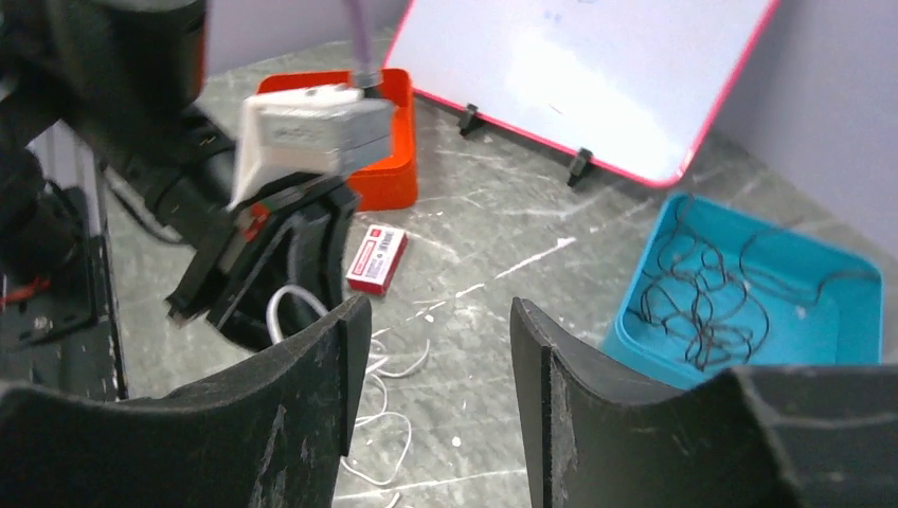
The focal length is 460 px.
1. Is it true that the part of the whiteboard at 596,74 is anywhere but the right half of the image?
no
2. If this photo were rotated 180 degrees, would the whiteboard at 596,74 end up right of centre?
no
